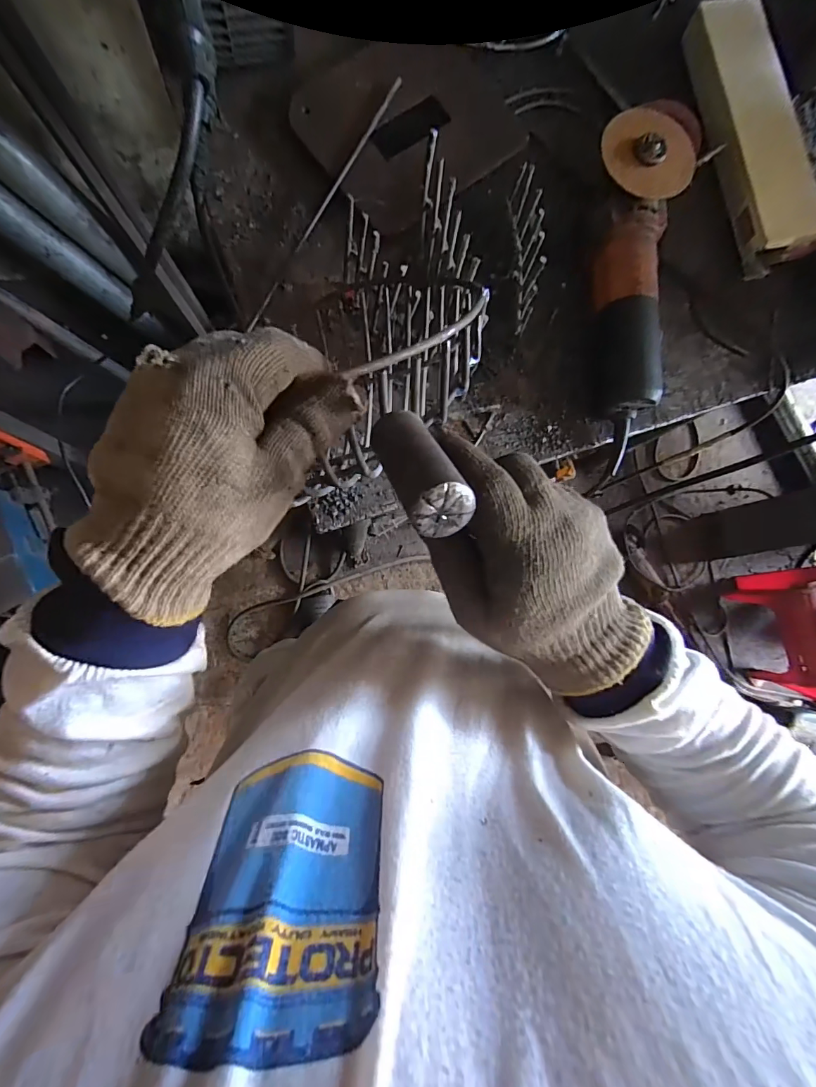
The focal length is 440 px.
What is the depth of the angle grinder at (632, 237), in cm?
44.8
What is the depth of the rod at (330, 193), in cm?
44.7
